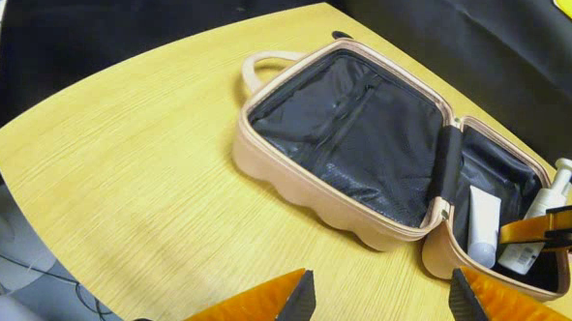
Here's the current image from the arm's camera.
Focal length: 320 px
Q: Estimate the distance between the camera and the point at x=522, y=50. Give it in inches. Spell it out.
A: Eighteen inches.
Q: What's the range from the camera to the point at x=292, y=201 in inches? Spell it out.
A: Eleven inches.
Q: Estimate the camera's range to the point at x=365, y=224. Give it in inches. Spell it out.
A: Ten inches.
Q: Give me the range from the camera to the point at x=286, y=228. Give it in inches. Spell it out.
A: Eleven inches.
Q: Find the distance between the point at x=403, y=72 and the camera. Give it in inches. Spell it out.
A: Sixteen inches.
